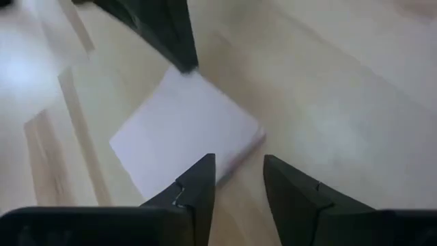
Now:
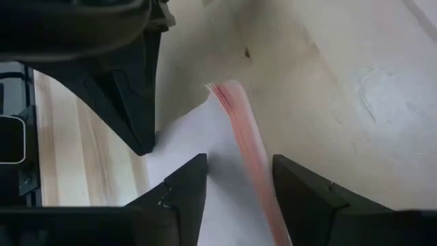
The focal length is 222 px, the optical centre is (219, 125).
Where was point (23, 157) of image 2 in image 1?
out of view
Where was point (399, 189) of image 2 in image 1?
[297, 118]
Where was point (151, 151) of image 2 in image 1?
moved
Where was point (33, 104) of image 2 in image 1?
out of view
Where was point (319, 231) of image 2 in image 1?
on the gripper
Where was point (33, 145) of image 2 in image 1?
out of view
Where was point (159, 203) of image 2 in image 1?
on the gripper
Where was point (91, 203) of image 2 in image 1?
hidden
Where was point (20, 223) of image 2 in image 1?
on the gripper
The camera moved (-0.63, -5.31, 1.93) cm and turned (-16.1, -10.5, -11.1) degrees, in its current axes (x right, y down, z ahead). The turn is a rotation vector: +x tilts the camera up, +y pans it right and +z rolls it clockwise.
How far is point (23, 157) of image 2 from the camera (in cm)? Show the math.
In image 1: out of view, so can't triangulate
Estimated depth ≈ 17.9 cm
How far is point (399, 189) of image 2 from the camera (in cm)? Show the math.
In image 1: (297, 118)
Lens distortion: small
Without the rotation = (297, 118) rotated by (16.1, 10.5, 11.1) degrees = (357, 72)
Parallax in y = 72 − 189 = -117 px
Pixels from centre = 72 − 125 = -53 px
Depth = (focal length × move down − pixels from centre × move ahead) ÷ parallax = (222 × (-5.31) − (-53) × 1.93) ÷ (-117) = (-1178.82 − (-102.29)) ÷ (-117) = -1076.53 ÷ (-117) = 9.2 cm
